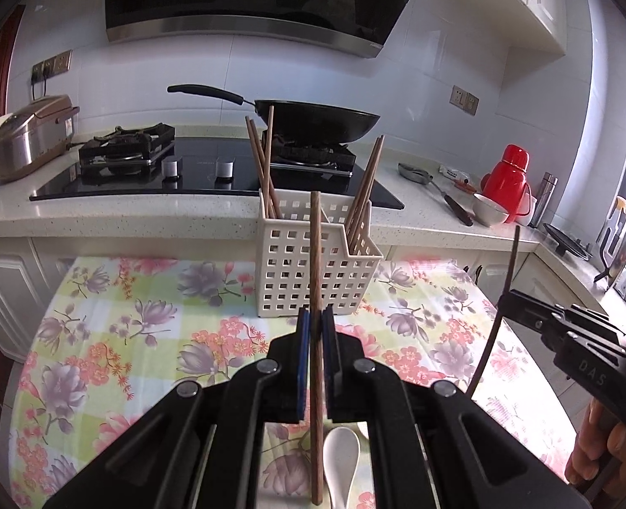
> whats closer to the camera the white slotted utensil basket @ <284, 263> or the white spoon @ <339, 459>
the white spoon
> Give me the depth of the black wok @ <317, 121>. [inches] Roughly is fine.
18 in
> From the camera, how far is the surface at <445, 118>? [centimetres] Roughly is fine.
91 cm
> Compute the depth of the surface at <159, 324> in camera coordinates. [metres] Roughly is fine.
0.28 m
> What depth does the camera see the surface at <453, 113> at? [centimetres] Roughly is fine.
90 cm
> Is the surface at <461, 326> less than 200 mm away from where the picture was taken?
no
